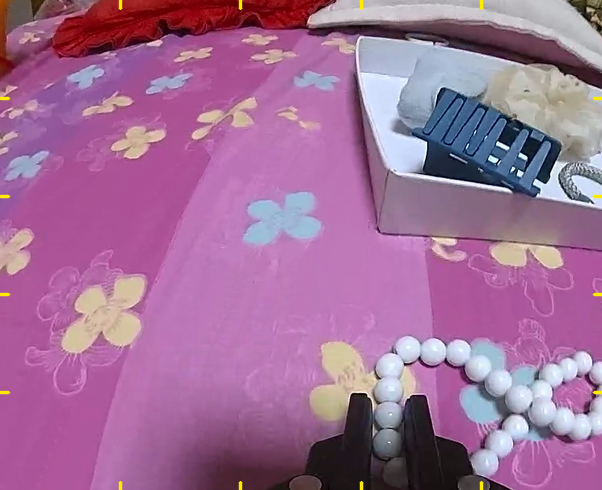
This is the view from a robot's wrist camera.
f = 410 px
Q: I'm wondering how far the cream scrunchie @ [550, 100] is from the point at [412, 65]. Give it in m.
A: 0.117
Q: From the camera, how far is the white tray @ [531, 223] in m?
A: 0.168
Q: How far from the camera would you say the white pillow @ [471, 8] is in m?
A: 0.382
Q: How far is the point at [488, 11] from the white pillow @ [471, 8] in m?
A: 0.020
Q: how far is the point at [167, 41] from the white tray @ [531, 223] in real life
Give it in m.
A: 0.414
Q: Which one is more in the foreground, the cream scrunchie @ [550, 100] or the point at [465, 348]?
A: point at [465, 348]
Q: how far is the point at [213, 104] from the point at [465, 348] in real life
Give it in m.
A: 0.232
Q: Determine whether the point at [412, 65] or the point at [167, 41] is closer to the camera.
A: point at [412, 65]
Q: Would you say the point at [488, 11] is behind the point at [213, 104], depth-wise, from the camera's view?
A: Yes
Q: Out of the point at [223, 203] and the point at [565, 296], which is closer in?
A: point at [565, 296]
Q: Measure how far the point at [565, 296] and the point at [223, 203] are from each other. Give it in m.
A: 0.166
